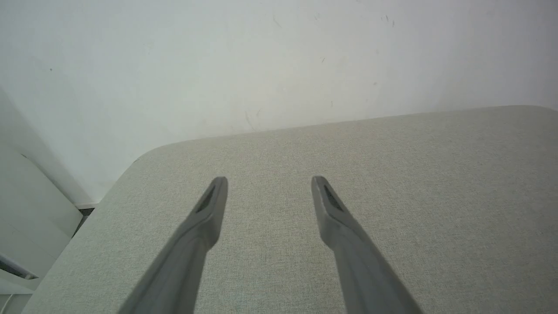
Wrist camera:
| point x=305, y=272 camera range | 23.6cm |
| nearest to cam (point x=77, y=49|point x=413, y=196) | point x=413, y=196 |
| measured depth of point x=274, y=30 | 52.6cm |
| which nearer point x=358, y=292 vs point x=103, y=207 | point x=358, y=292 |
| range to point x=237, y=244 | 27.2cm |
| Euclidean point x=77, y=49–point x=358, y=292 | 78.4cm |
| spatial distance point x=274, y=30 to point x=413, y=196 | 47.4cm |
